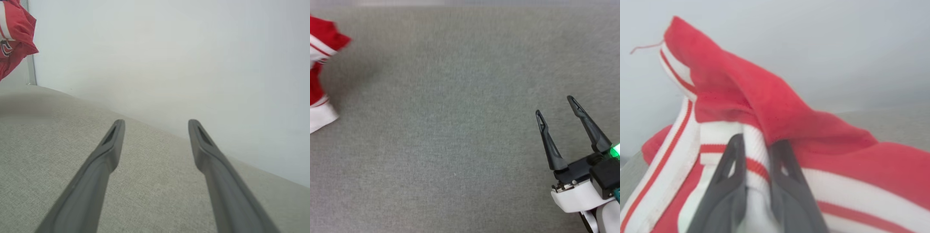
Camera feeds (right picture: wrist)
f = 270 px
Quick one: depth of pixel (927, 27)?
about 46.3 cm

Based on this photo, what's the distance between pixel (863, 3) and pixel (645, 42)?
about 37.7 cm

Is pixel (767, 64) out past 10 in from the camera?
yes

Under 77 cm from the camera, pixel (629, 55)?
yes

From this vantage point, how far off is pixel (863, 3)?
about 43.2 cm

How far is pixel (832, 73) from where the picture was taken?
about 53.0 cm

